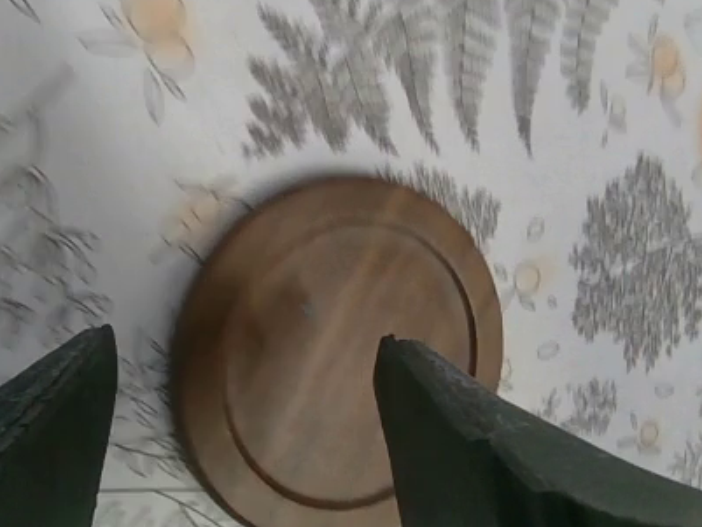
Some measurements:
[INFO] front-most of point (333, 428), point (408, 387): point (408, 387)
[INFO] depth reading for point (643, 419) (inches): 9.6
[INFO] dist point (333, 428) to point (258, 344) (inches): 1.2
